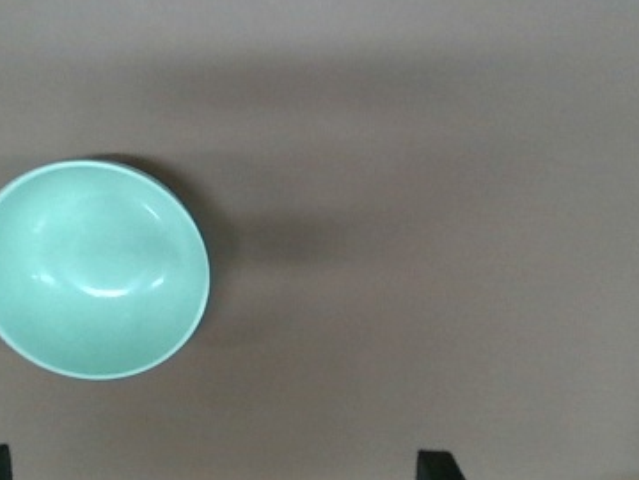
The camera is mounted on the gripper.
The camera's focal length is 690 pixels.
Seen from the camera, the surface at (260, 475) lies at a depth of 50.4 cm.
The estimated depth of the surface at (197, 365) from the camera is 46.9 cm.
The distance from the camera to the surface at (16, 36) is 38.1 cm.
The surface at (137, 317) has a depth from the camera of 43.3 cm.
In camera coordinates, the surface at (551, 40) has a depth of 41.0 cm.
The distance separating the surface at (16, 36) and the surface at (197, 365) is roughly 24.0 cm.
